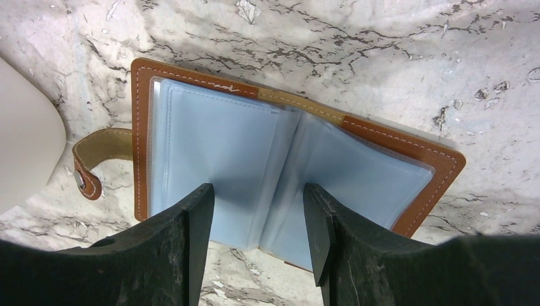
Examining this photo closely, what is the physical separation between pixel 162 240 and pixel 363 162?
0.095 m

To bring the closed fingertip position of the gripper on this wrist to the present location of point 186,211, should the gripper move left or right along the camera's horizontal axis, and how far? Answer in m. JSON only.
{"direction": "left", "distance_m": 0.024}

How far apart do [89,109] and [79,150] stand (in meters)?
0.044

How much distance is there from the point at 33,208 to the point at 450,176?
11.96 inches

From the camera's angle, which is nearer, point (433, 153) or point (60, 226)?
point (433, 153)

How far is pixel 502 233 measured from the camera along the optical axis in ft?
0.461

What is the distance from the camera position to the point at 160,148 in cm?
14.7

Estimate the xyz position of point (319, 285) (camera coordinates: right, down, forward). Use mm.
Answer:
(19, 52, 111)

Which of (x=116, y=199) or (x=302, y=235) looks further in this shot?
(x=116, y=199)

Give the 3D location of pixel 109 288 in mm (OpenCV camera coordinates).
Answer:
(-32, 26, 54)

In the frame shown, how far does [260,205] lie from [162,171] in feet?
0.191

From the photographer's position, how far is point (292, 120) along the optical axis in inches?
5.19

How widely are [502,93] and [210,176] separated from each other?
0.140 m

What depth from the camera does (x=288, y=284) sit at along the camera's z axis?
7.71 inches

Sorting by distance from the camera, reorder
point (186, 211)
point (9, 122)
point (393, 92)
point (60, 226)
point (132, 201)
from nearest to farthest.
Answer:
1. point (186, 211)
2. point (393, 92)
3. point (9, 122)
4. point (132, 201)
5. point (60, 226)

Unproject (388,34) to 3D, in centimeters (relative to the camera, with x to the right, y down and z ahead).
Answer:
(4.8, -5.0, 11.4)

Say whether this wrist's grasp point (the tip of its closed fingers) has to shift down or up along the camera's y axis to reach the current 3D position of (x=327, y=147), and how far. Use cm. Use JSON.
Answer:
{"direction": "up", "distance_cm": 2.2}

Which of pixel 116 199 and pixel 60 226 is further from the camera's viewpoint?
pixel 60 226

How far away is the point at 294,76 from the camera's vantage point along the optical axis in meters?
0.131

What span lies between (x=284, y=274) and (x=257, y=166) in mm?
93

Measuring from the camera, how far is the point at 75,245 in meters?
0.239

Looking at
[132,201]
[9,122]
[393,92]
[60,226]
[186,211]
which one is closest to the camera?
[186,211]

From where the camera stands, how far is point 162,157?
0.491 feet

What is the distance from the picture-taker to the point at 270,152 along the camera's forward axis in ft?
0.454

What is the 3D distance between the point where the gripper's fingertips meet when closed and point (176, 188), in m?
0.049

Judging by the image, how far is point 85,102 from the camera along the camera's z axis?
0.167 m

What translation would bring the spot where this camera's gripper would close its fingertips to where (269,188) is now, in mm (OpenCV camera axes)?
(5, 0, 1)
